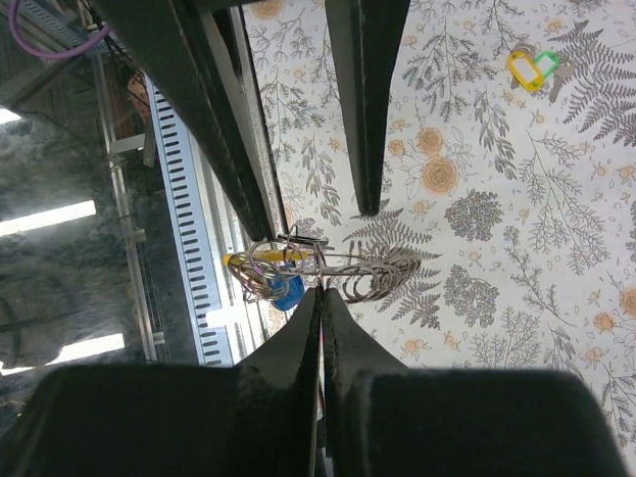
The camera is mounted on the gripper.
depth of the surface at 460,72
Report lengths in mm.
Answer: 451
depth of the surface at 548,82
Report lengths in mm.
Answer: 441
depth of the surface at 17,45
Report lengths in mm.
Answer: 510
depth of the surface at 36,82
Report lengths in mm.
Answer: 504
